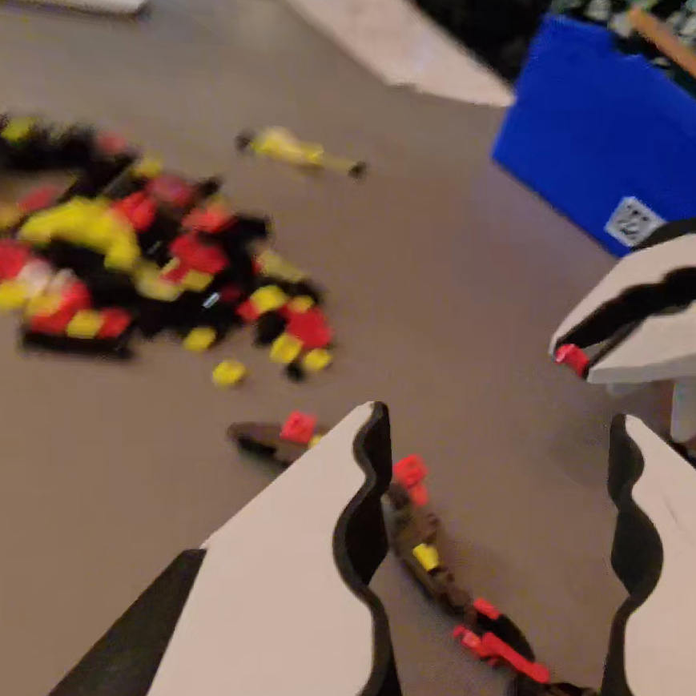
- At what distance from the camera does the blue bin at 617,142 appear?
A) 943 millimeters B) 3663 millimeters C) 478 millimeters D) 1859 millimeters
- C
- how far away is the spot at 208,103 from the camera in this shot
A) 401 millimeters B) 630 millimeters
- A
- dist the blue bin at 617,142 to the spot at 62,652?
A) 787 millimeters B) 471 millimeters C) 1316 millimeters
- B
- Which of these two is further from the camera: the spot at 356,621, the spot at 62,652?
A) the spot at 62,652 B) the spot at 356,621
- A
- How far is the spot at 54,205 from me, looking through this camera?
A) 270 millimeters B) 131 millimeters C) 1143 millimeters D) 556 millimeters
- A
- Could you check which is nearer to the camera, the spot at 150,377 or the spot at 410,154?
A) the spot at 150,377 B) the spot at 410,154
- A
